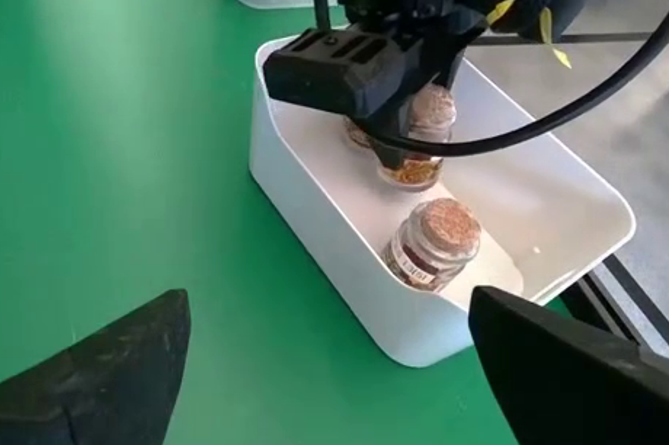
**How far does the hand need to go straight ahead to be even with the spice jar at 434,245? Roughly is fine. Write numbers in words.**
Thirteen centimetres

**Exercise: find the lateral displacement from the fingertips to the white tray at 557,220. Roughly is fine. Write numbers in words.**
Right: sixteen centimetres

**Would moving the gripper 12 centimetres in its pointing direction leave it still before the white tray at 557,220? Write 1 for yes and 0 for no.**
1

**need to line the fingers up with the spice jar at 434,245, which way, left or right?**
Right

